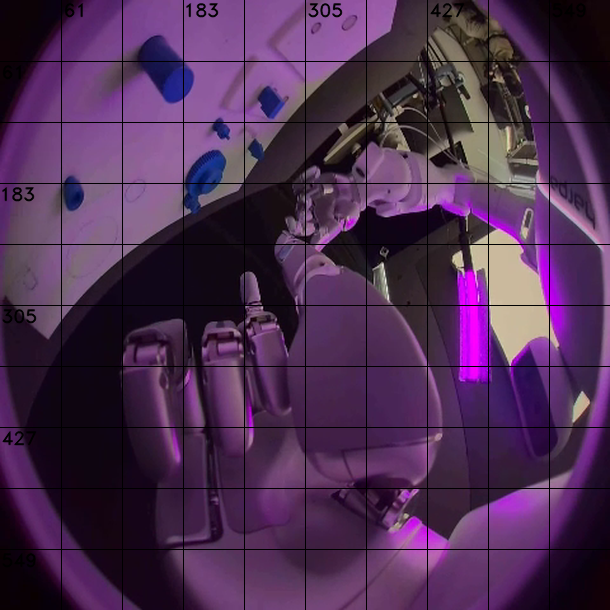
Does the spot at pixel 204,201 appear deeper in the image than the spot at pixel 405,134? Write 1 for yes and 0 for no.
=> 0
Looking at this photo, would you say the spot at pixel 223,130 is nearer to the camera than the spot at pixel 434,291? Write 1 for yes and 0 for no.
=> 1
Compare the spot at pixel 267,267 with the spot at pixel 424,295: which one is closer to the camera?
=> spot at pixel 267,267
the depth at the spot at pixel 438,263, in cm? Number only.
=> 184.1
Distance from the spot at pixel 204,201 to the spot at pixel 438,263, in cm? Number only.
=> 258.4
